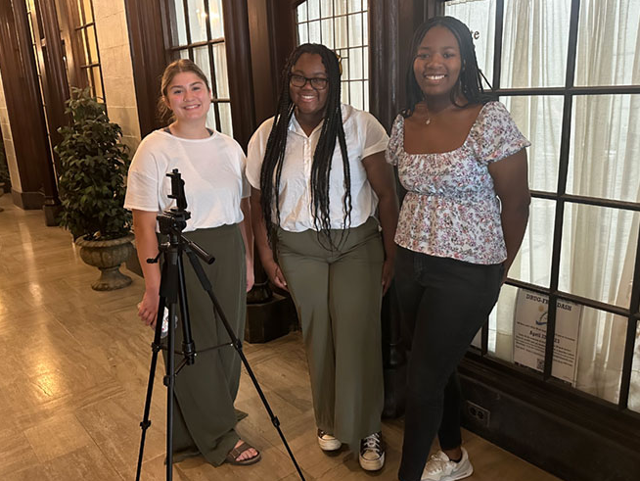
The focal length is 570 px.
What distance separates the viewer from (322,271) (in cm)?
200

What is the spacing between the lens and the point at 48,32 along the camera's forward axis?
5603mm

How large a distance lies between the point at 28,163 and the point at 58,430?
557 cm

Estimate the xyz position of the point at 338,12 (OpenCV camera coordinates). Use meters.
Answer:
(0.09, -1.10, 2.74)

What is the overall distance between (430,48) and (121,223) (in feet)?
10.7

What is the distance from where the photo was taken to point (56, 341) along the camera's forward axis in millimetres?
3460

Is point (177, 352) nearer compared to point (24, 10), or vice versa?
point (177, 352)

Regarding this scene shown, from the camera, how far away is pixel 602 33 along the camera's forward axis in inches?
67.3

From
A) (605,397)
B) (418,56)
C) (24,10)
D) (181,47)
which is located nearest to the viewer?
(418,56)

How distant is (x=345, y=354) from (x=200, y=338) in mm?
544

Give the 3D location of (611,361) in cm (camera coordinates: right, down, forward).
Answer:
(99, 41, 191)

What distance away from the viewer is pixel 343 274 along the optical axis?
198 centimetres

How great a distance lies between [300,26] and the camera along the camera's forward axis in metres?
2.93

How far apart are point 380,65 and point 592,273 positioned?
3.59 ft

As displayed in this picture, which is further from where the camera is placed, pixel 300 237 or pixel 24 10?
pixel 24 10

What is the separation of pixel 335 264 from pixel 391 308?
450 mm

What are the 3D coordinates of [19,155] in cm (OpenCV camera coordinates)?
(-376, -106, 713)

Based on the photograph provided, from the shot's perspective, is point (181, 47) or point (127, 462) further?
point (181, 47)

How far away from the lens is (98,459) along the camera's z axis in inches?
90.8

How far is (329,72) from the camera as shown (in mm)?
1845

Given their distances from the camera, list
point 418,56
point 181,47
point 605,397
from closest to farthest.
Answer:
point 418,56 < point 605,397 < point 181,47

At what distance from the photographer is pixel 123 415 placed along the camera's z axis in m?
2.62

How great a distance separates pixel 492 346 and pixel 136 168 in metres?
1.52
